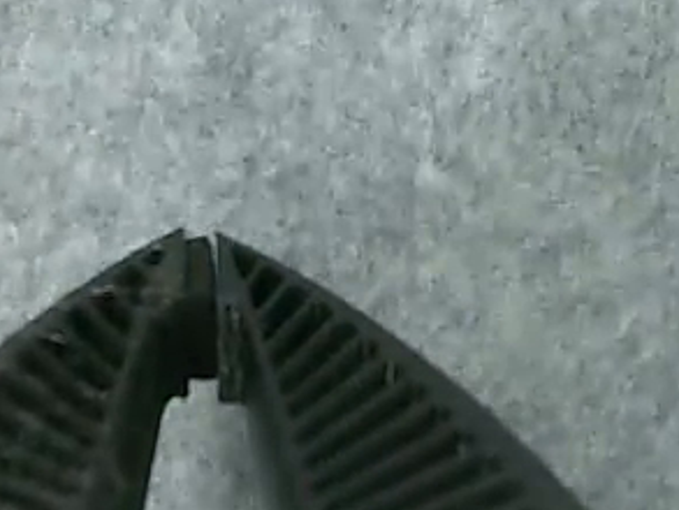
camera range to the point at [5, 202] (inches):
5.9
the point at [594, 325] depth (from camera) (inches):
6.2
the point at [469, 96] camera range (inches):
6.0
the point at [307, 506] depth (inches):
3.7
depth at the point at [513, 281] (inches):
6.1
